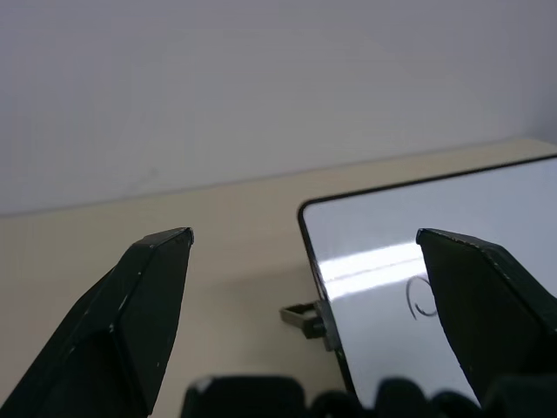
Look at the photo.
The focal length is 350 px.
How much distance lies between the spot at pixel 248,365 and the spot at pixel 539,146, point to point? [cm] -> 80.3 cm or so.
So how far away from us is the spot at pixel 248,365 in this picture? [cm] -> 29.7 cm from the camera.
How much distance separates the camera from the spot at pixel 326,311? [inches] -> 9.1 in or so.
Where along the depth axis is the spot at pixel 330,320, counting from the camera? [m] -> Close to 0.230 m.
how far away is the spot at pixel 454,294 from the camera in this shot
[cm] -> The camera is 8.4 cm from the spot at pixel 454,294.
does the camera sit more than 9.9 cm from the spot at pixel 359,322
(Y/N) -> Y
